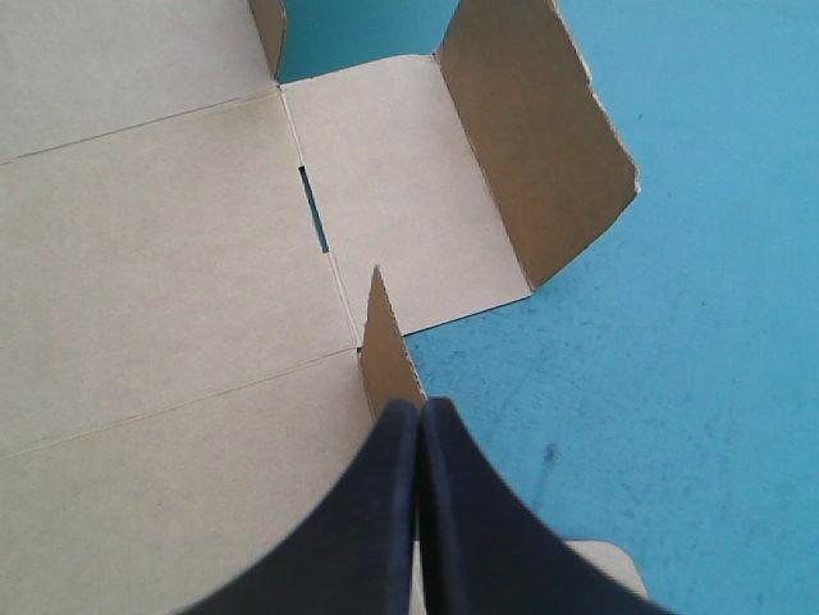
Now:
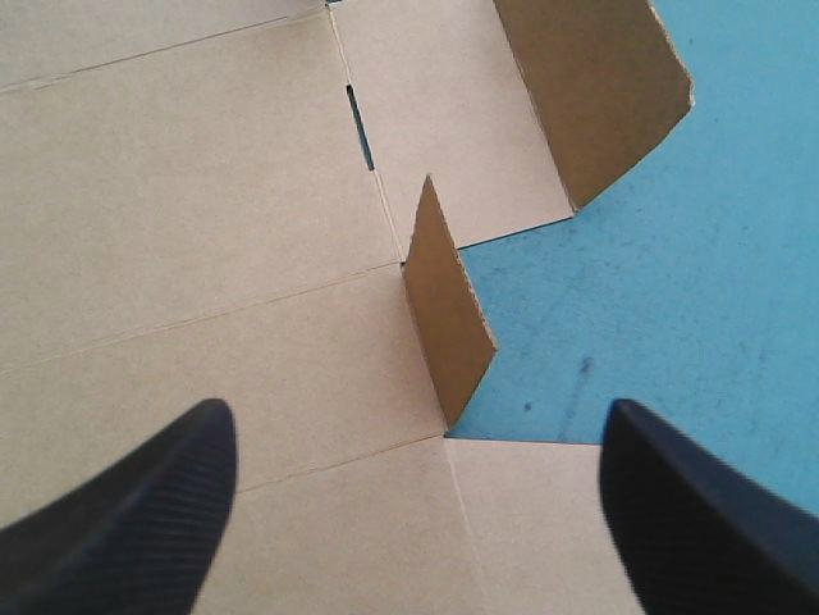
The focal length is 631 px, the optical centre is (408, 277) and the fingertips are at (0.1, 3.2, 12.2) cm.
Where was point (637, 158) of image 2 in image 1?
[590, 240]
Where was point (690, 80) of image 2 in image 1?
[635, 166]
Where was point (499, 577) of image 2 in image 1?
out of view
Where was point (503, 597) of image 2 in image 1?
out of view
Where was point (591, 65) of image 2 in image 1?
[540, 148]
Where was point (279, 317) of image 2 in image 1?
[230, 410]
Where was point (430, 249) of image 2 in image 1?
[380, 340]
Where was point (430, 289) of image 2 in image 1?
[382, 379]
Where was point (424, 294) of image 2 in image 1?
[377, 384]
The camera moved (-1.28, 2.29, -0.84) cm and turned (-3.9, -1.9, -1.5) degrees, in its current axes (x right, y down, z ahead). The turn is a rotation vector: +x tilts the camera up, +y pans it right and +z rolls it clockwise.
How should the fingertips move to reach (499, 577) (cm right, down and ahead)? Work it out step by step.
Same point in image 1: out of view, so can't triangulate
Estimated depth ≈ 30.5 cm
Right of the camera ≈ 4.4 cm
Down from the camera ≈ 14.3 cm
From the fingertips = (right, down, depth) − fingertips = (4.4, 14.3, 30.5) − (0.1, 3.2, 12.2) = (4.3, 11.1, 18.3) cm
Between the fingers? no
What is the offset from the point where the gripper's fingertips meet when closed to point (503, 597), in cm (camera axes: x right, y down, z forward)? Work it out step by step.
Same point in image 1: out of view, so can't triangulate
Estimated depth ≈ 30.2 cm
Right of the camera = (x − centre x) × depth ÷ focal length = (503 − 408) × 30.2 ÷ 631 = 4.5 cm
Down from the camera = (y − centre y) × depth ÷ focal length = (597 − 277) × 30.2 ÷ 631 = 15.3 cm
From the fingertips = (right, down, depth) − fingertips = (4.5, 15.3, 30.2) − (0.1, 3.2, 12.2) = (4.4, 12.1, 18.0) cm
Between the fingers? no
